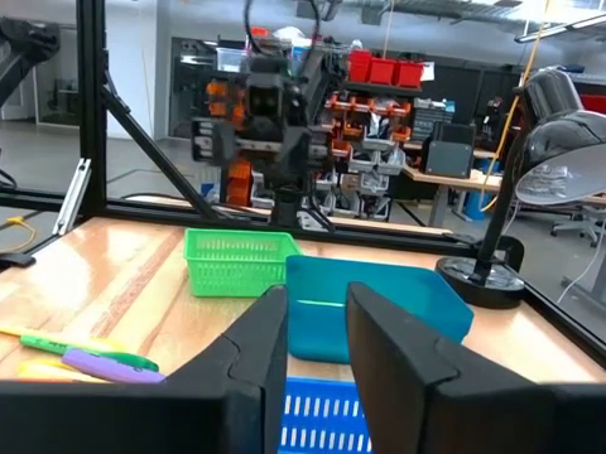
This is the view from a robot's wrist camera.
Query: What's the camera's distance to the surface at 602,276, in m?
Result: Around 2.571m.
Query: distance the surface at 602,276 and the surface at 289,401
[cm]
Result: Around 290.9cm, point to point.
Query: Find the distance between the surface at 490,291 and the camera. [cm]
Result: Maybe 58.3cm.
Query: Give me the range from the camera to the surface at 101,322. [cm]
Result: The depth is 41.6cm.
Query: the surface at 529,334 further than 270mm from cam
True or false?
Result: True.
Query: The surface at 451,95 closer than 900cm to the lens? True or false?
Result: True.
